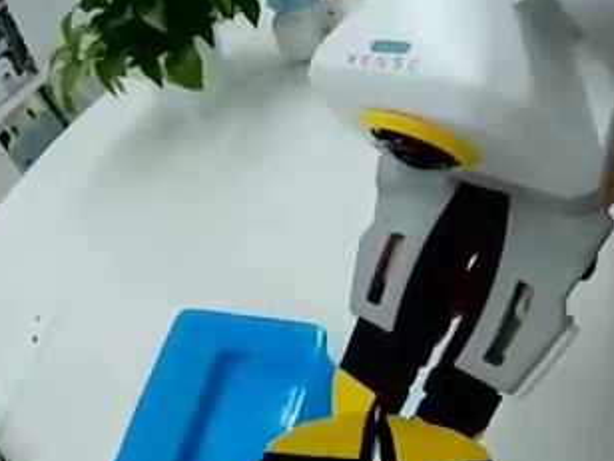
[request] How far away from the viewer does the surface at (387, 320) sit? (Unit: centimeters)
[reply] 14 centimeters
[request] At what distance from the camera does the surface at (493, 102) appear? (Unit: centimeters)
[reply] 7 centimeters
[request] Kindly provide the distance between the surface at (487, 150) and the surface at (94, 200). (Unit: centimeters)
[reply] 65 centimeters
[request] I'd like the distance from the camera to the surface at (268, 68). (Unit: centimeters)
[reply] 71 centimeters
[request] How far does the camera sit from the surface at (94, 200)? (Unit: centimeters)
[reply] 61 centimeters
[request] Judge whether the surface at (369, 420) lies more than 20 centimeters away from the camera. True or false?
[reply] false
